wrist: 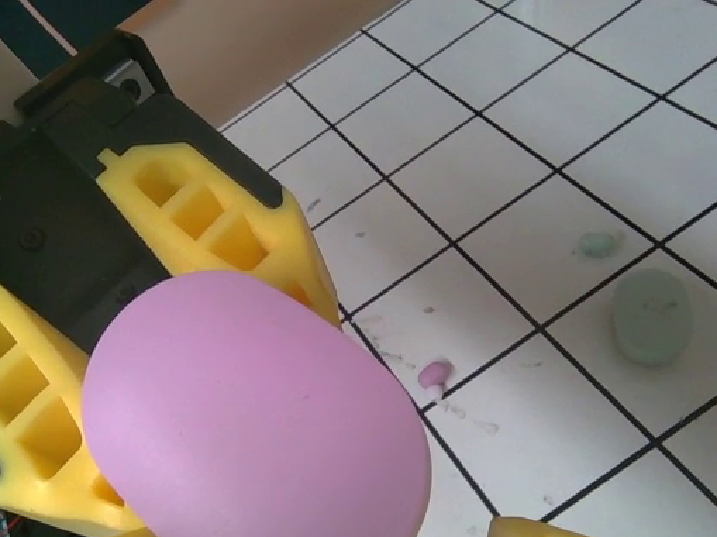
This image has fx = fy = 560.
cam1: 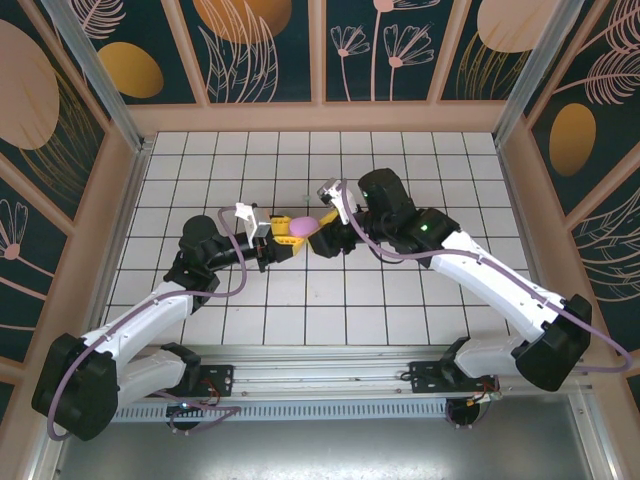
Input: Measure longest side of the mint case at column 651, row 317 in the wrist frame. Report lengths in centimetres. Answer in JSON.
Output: {"result_cm": 6.2}
